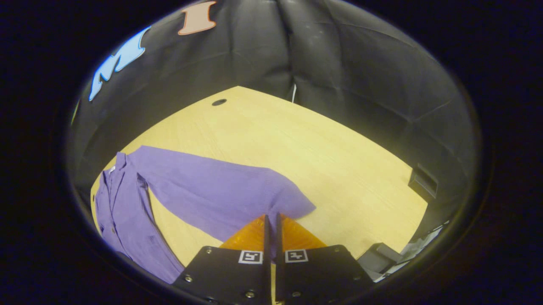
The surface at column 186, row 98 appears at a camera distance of 0.429 m.
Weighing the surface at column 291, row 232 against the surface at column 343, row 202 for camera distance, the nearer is the surface at column 291, row 232.
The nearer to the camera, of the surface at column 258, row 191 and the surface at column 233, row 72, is the surface at column 258, row 191.
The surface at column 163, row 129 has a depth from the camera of 0.341 m.
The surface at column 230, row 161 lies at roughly 0.217 m from the camera.
